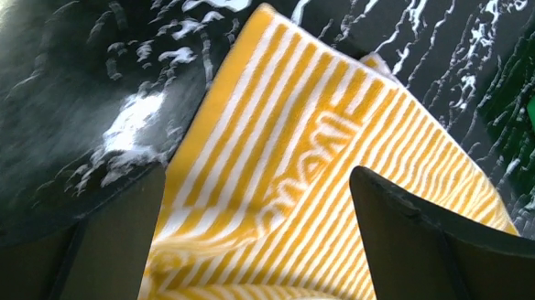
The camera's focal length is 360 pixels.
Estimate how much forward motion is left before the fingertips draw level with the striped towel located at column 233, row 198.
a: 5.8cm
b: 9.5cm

a: 5.8cm

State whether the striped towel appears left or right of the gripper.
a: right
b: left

b: left

